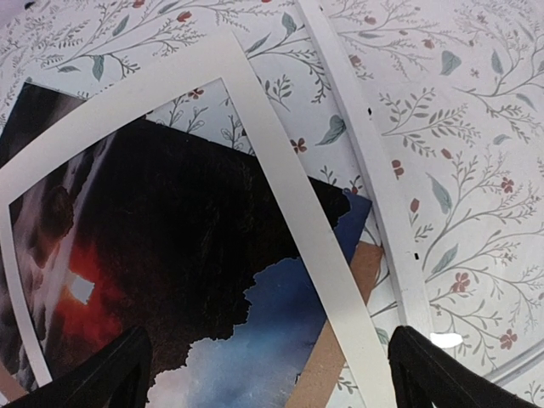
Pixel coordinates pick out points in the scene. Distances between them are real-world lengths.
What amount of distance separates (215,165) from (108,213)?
94 millimetres

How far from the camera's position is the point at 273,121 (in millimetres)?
201

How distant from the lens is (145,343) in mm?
92

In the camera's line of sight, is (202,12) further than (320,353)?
Yes

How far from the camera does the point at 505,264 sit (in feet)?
0.546

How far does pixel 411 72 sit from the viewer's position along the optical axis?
0.200 metres

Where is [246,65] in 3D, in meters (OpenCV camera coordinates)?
(-0.018, -0.106, 0.213)

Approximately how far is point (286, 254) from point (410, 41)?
0.679ft

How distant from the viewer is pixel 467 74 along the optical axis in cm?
19.6

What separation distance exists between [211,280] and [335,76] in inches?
6.48

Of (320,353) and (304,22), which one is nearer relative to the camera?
(320,353)

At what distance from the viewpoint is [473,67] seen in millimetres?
196

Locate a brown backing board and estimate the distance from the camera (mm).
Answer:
(321,364), 168 mm

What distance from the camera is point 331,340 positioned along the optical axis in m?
0.170

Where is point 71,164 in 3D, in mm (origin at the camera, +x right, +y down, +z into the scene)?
(-174, -31, 214)

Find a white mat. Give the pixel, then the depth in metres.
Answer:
(285,187), 0.191 metres

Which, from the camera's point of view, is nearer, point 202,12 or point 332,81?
point 332,81

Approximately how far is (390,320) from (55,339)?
27.3 centimetres

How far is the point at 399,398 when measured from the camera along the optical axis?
0.079 meters
